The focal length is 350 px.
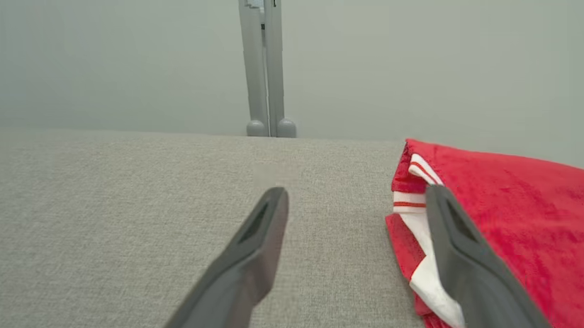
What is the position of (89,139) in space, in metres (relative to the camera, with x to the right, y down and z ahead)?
(-0.219, -0.026, 0.413)

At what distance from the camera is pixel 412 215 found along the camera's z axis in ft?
0.765

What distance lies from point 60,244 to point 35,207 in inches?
2.41

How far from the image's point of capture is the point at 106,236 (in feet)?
0.905

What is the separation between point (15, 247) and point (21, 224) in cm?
2.9

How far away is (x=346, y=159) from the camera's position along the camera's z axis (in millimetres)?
365

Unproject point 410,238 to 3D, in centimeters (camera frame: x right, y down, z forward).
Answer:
(8.5, 5.4, 24.3)

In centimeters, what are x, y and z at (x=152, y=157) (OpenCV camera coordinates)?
(-13.9, -0.6, 37.5)

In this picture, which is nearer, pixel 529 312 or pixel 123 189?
pixel 529 312

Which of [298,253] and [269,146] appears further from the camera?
[269,146]

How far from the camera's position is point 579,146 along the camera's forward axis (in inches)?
27.39

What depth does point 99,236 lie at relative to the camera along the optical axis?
276mm

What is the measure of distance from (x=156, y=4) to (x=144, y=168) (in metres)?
0.381

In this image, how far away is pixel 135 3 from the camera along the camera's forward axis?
2.015 ft

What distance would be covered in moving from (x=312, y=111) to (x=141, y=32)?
32.9 centimetres

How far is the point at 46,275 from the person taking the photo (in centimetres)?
24.8

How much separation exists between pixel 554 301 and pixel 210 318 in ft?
0.622

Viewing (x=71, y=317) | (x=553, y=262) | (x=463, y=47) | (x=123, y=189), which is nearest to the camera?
(x=553, y=262)

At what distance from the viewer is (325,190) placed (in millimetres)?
315

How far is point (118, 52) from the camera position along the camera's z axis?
66.2 centimetres

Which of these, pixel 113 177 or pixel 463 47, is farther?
pixel 463 47

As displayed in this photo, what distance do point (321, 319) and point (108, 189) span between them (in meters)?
0.225

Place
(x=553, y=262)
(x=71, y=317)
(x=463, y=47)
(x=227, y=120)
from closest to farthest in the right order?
(x=553, y=262), (x=71, y=317), (x=463, y=47), (x=227, y=120)
